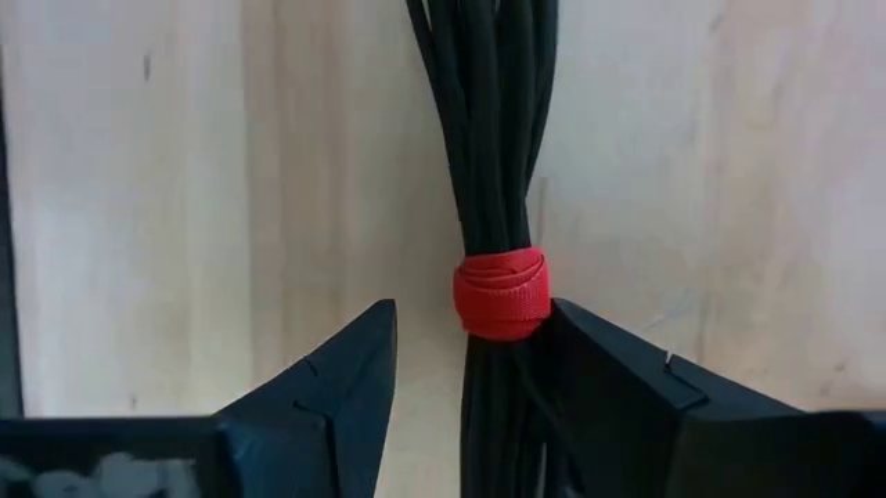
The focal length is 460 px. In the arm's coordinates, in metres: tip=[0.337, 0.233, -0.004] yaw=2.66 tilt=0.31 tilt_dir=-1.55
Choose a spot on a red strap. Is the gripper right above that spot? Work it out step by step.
Red strap: pixel (501, 292)
Where the gripper would land: (482, 324)
Offset right in the picture ≈ 0.004 m
Offset up in the picture ≈ 0.009 m
Picture right, in the arm's axes = (cos(yaw), sin(yaw)) = (cos(2.66), sin(2.66)) = (-0.886, 0.463)
Picture up, in the arm's axes = (-sin(yaw), cos(yaw)) = (-0.463, -0.886)
Move = offset right × picture right + offset up × picture up = 0.004 × (-0.886, 0.463) + 0.009 × (-0.463, -0.886) = (-0.008, -0.006) m
Target = tip + move = (0.337, 0.233) + (-0.008, -0.006) = (0.329, 0.227) m
Distance to move = √((-0.008)² + (-0.006)²) = 0.010 m
Lined up (within 0.02 m)? 0.010 < 0.02, so yes
